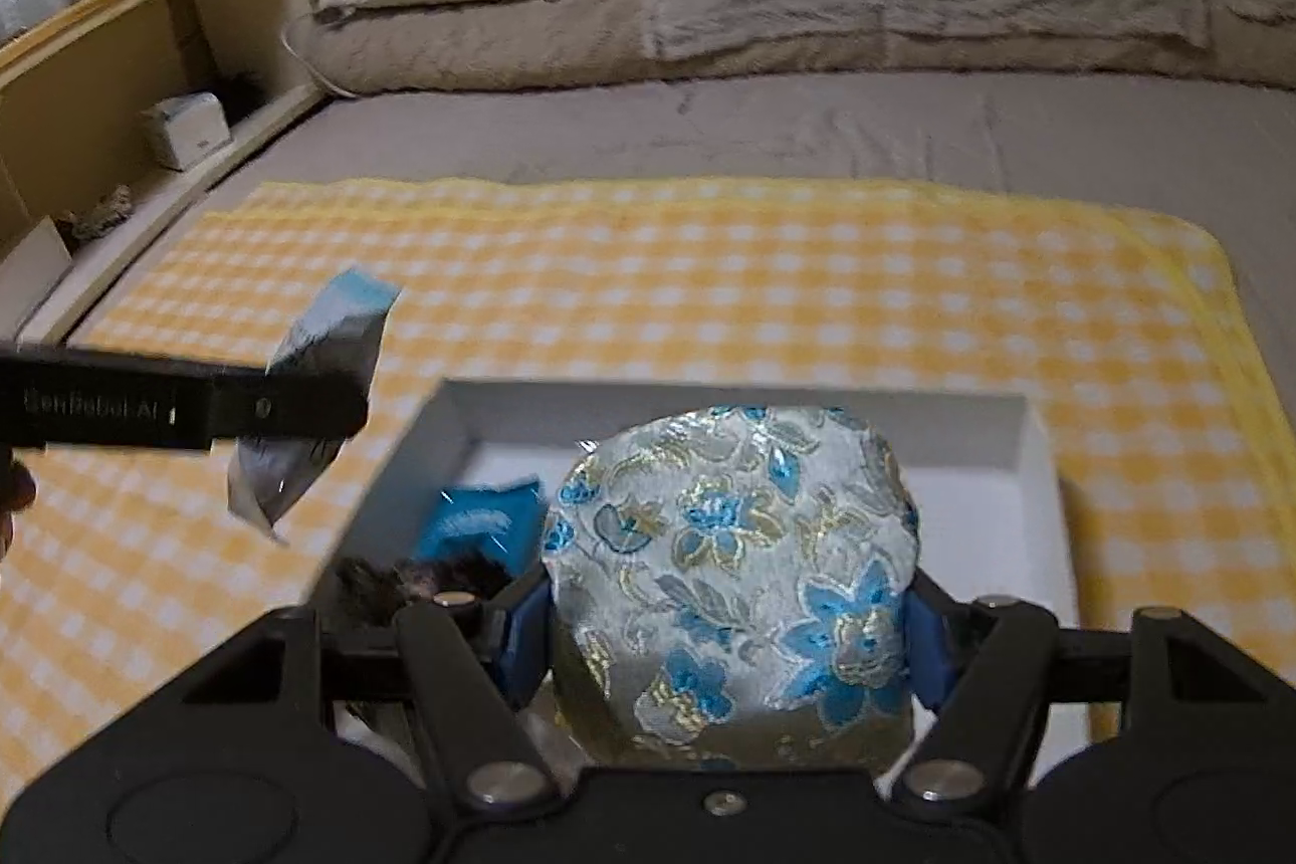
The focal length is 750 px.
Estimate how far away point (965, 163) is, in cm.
63.0
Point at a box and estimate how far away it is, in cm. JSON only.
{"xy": [188, 127], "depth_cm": 77.2}
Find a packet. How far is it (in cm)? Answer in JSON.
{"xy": [339, 331], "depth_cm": 18.6}
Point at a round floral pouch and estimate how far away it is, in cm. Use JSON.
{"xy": [728, 557], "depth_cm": 11.6}
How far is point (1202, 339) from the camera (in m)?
0.430
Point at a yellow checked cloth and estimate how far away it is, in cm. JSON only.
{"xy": [1097, 312], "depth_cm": 46.1}
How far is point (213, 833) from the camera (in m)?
0.040
